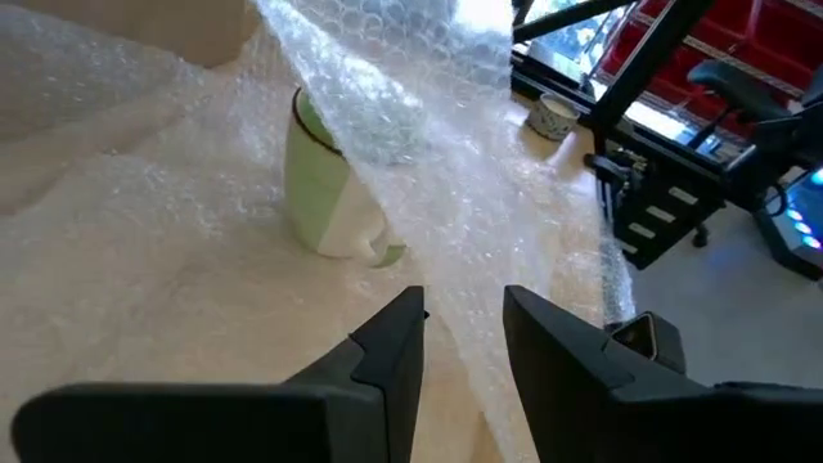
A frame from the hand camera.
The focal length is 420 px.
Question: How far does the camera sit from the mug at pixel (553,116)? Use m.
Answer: approx. 0.554 meters

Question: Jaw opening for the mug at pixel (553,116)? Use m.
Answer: approx. 0.057 meters

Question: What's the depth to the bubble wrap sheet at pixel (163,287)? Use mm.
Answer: approx. 251 millimeters

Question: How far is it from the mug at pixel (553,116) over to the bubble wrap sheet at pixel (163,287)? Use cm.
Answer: approx. 49.2 centimeters

